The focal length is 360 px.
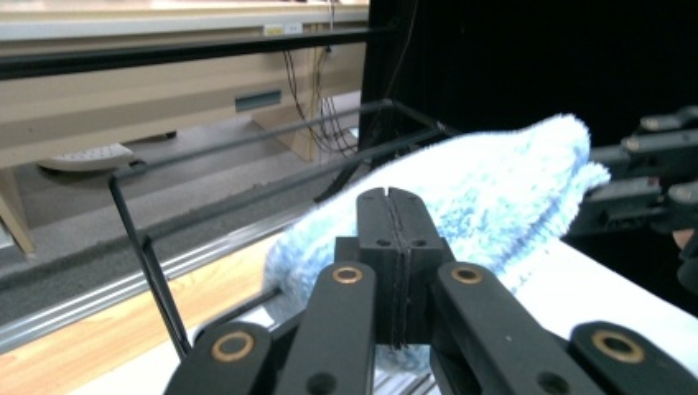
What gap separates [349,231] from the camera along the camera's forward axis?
0.108m

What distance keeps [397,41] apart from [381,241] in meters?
1.408

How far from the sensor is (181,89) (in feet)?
4.149

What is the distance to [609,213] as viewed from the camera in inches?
6.04

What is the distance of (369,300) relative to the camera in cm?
6.2

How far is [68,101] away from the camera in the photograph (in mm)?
1068

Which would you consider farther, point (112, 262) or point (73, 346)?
point (112, 262)

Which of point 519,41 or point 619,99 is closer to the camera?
point 619,99

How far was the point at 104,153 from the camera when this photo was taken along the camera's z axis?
1.516 m

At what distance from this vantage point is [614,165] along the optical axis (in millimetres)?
169

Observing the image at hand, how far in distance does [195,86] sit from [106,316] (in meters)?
1.067

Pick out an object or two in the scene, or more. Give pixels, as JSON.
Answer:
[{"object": "sock", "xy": [484, 180]}]

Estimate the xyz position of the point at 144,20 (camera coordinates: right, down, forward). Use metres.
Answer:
(-0.605, -0.522, 1.043)

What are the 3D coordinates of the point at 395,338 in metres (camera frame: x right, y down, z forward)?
(0.011, 0.033, 0.083)

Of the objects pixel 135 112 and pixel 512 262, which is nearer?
pixel 512 262

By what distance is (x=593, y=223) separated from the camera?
158 millimetres

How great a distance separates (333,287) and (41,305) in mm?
1387

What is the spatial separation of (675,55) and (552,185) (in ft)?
3.569
